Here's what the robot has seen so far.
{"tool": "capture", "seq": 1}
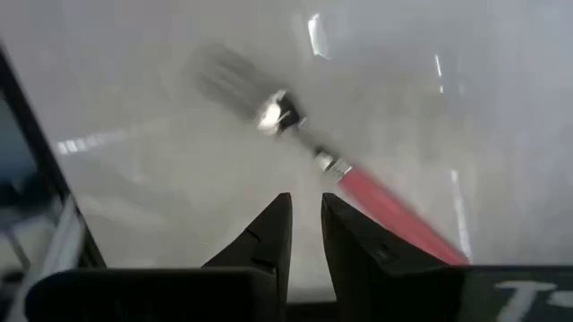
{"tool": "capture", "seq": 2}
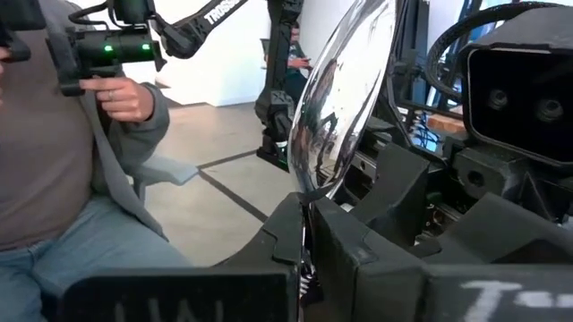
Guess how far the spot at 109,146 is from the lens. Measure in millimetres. 534
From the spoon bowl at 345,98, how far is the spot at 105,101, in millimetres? 469
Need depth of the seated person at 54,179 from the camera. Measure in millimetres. 482
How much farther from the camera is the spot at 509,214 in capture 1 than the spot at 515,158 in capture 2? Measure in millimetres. 95
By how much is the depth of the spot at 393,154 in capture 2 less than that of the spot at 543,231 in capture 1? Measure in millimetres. 68
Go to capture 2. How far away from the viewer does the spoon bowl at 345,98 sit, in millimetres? 103
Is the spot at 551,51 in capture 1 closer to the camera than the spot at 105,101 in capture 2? Yes.
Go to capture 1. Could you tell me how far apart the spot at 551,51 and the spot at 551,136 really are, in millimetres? 62
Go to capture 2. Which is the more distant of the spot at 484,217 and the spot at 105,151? spot at 105,151
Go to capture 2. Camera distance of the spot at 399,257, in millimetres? 61
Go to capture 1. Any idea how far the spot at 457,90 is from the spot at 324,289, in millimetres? 188
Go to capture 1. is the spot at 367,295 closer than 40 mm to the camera No.
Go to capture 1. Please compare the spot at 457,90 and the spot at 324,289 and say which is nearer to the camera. spot at 457,90
